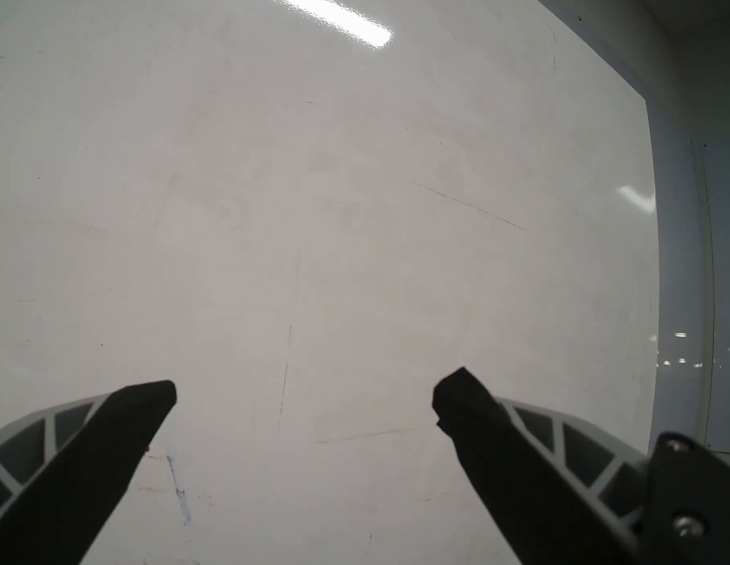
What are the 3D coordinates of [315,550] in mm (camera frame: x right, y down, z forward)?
(-28, 172, 236)

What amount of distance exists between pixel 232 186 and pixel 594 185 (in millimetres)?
391

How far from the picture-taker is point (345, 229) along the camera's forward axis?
267mm

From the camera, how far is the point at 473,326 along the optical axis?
0.320 meters

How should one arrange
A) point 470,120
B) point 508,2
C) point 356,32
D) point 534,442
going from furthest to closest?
point 508,2 > point 470,120 > point 356,32 > point 534,442

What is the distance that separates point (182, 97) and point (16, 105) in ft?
0.306

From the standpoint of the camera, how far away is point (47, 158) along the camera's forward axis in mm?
176

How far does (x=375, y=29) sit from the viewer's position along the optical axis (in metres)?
0.298

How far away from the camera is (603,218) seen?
436 mm

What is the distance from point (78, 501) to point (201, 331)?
0.503 feet

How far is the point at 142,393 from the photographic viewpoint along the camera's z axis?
3.42 inches

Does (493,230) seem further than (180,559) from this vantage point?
Yes

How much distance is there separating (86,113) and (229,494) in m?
0.233

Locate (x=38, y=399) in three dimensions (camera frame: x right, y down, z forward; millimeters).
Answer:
(-162, 60, 164)

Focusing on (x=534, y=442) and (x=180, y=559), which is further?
(x=180, y=559)

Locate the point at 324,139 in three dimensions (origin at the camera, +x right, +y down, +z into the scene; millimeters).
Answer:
(-26, -98, 265)

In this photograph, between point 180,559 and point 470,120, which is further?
point 470,120

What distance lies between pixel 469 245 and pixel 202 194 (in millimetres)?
208

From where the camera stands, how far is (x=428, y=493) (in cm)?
28.5

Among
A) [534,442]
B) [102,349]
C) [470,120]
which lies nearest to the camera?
[534,442]

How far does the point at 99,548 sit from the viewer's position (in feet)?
0.562

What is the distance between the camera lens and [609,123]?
18.59 inches

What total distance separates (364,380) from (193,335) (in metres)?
0.116
